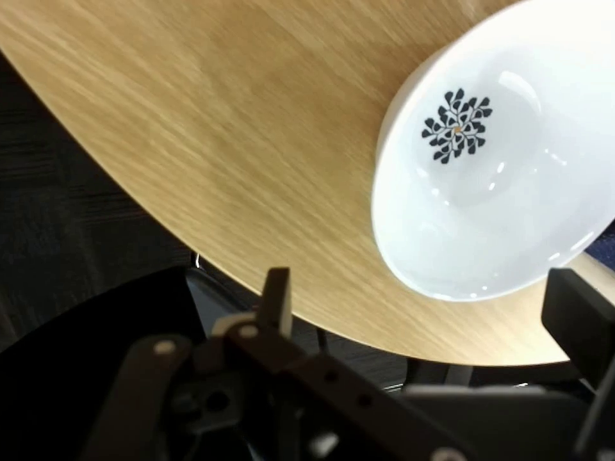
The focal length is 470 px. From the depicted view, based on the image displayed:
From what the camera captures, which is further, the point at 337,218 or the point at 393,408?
the point at 337,218

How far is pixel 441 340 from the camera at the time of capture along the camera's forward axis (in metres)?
0.37

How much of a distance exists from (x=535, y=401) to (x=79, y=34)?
20.9 centimetres

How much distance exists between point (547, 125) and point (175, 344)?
0.24 meters

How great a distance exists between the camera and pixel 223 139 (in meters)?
0.24

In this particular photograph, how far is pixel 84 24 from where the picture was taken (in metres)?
0.20

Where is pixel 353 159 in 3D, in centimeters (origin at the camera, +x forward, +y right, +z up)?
(26.0, 2.6, 3.9)

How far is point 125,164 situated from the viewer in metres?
0.23

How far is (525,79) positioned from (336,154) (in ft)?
0.35

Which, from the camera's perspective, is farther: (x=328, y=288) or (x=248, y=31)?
(x=328, y=288)

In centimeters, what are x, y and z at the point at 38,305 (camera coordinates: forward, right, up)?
(114.4, -63.7, -17.7)

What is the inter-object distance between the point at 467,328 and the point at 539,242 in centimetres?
11.3

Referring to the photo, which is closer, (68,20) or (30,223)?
(68,20)

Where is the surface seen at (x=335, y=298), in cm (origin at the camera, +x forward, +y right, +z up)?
(31.3, 1.9, -4.6)

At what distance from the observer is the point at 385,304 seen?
0.33m

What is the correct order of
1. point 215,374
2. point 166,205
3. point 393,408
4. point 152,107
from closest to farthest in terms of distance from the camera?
point 393,408 < point 215,374 < point 152,107 < point 166,205

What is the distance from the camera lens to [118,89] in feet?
0.70

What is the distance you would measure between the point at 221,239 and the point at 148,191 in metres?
0.05

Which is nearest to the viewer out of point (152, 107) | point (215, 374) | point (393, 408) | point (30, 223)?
point (393, 408)

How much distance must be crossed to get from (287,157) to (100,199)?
90.8 centimetres

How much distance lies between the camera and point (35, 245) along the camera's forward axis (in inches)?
41.97

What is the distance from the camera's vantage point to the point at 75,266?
1.11 meters

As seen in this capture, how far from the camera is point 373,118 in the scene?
250 millimetres
